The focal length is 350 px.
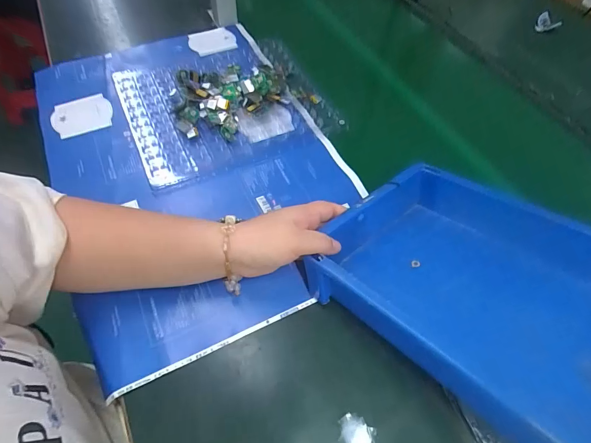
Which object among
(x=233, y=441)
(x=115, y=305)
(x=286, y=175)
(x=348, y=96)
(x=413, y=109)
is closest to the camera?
(x=233, y=441)

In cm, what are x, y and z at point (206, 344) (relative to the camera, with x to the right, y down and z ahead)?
(-9.0, 12.5, 35.7)

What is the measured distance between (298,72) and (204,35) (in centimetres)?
20.5

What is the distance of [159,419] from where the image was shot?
33.3cm

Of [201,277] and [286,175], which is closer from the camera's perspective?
[201,277]

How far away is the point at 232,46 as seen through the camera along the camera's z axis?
2.087 feet

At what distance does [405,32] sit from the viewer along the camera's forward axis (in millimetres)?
1067

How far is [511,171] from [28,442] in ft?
4.45

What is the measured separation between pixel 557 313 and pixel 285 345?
260 mm

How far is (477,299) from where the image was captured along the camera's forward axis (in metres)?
0.34

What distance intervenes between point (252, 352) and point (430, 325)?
0.17 metres

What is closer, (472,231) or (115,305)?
(115,305)

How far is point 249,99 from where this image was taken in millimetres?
532

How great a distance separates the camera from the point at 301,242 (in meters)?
0.33

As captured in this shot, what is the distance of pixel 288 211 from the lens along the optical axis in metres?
0.35

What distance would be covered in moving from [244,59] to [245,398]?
0.54 m

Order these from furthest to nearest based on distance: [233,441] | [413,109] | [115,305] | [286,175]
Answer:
[413,109] → [286,175] → [115,305] → [233,441]

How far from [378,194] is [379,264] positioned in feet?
0.26

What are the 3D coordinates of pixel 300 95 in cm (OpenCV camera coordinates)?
(0.8, -20.0, 55.6)

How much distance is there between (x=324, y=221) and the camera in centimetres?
37.7

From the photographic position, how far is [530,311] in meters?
0.33

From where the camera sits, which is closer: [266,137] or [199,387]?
[199,387]

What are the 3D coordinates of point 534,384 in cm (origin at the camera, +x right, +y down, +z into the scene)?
(19.0, 12.9, 27.9)
